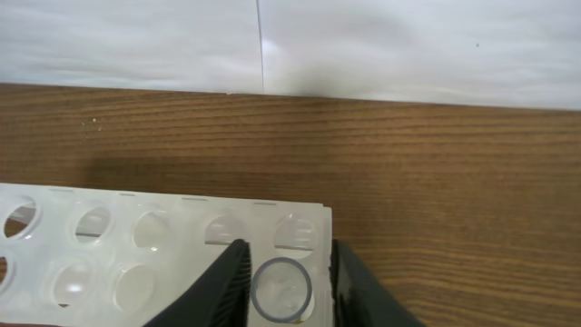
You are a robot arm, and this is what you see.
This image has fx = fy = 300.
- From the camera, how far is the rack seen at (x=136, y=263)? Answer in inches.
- About 4.8 inches
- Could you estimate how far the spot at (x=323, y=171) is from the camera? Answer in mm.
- About 245 millimeters
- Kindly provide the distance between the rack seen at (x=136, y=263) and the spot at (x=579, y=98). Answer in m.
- About 0.370 meters
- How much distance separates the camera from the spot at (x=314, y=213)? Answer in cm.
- About 12.6 centimeters
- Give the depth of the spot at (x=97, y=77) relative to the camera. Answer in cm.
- About 27.2 centimeters
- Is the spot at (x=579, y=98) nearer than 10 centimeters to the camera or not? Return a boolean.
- False
